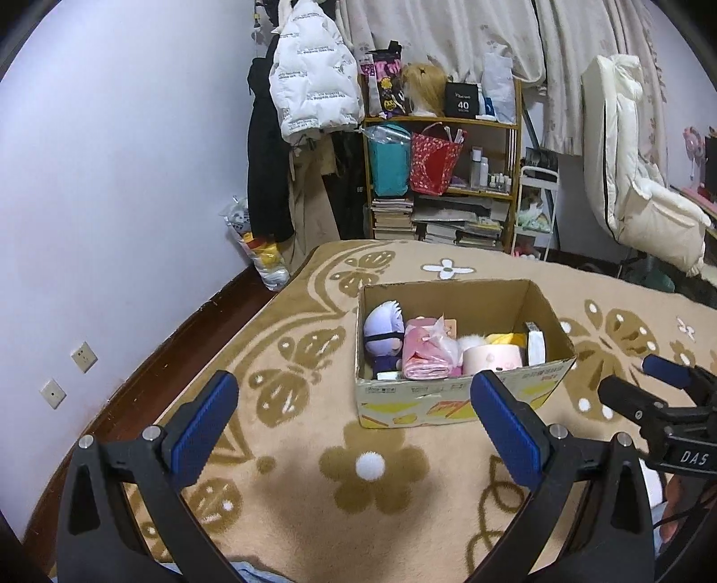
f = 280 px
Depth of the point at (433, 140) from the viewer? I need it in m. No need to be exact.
Approximately 1.02 m.
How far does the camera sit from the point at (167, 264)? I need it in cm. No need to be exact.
Somewhere near 100 cm.
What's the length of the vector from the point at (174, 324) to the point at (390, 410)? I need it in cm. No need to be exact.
The distance is about 119 cm.
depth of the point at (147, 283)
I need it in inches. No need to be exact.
Estimated at 36 in.
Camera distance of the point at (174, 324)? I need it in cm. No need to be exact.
That's 108 cm.
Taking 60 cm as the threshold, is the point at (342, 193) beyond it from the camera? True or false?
True.
